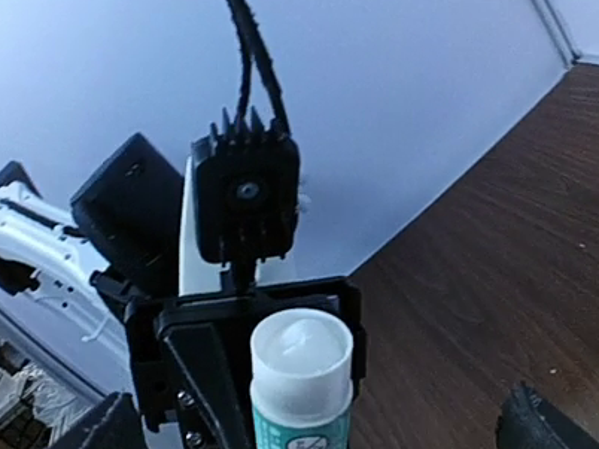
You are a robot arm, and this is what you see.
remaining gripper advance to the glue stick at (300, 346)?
0.013 metres

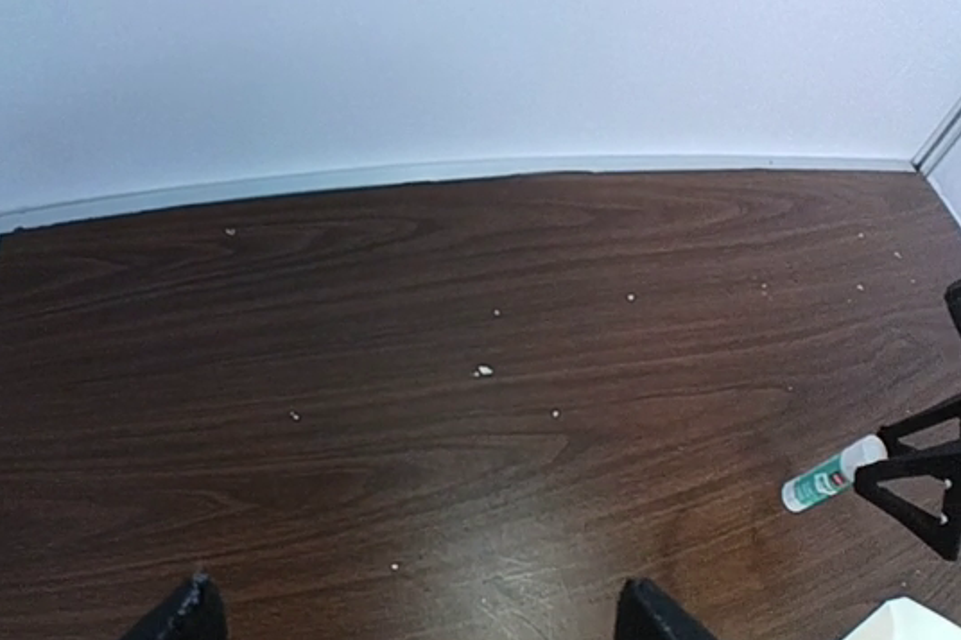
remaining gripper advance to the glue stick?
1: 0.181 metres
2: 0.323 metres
1

